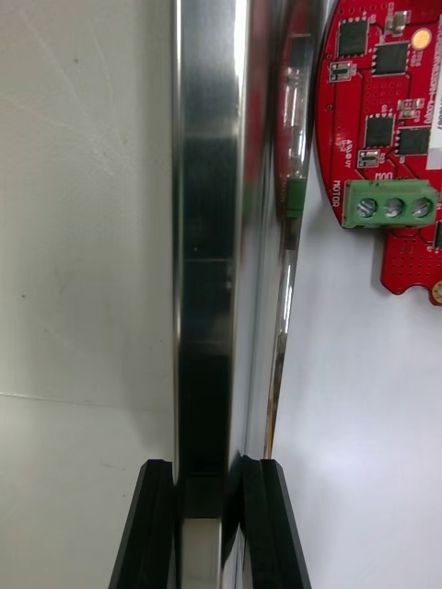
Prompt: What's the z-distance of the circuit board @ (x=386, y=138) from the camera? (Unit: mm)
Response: 75mm

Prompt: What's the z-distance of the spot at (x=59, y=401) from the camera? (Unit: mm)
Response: 106mm

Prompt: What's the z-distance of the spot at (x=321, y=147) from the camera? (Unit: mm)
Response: 78mm

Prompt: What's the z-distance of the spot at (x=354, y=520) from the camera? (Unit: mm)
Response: 115mm

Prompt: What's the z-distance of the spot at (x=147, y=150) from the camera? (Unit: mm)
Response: 82mm

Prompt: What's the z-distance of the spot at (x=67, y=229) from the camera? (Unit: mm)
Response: 89mm

